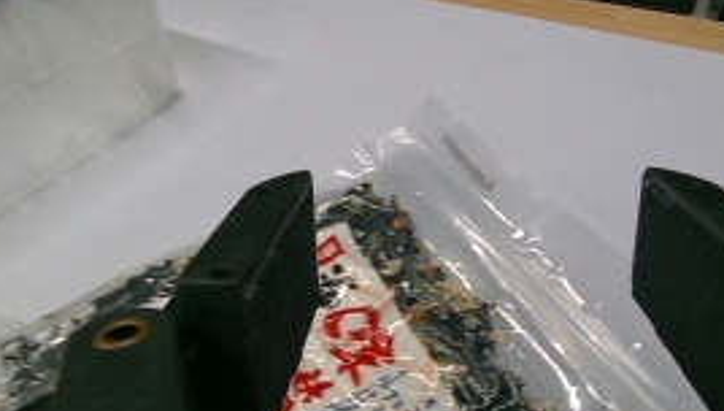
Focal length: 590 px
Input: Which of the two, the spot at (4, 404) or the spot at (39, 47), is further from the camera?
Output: spot at (39, 47)
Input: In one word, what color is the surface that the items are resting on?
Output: White
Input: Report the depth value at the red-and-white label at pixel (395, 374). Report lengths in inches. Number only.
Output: 7.7
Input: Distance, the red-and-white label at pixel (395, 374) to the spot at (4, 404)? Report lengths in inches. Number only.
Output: 5.8
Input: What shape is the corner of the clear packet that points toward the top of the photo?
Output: It is a pointed, roughly right-angled corner.
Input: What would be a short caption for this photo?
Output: Gripper reaching for a food packet
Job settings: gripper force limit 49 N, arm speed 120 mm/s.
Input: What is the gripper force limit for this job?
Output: 49 N
